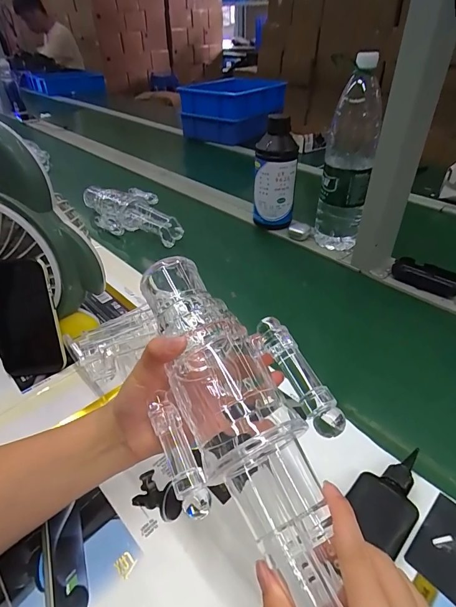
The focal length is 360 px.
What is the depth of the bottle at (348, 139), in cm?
66.0
